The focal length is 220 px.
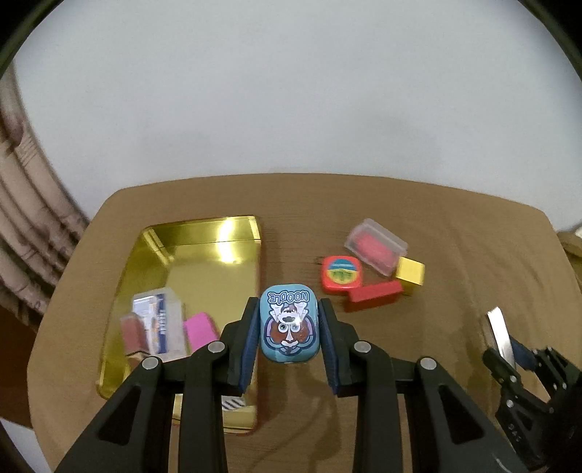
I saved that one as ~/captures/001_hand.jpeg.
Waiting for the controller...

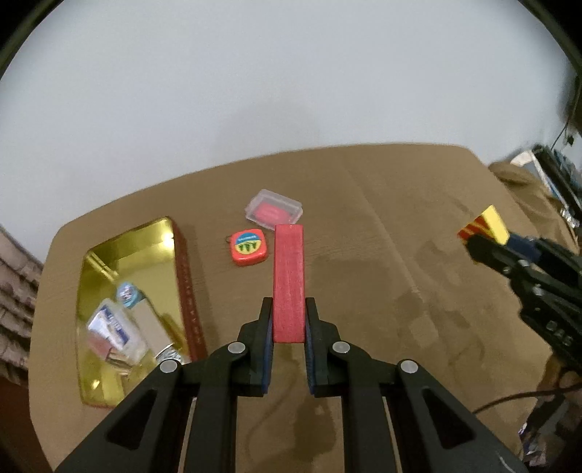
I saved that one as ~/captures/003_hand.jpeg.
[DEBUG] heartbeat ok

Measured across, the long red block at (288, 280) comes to 0.015 m.
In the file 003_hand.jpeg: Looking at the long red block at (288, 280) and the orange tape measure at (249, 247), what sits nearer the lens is the long red block.
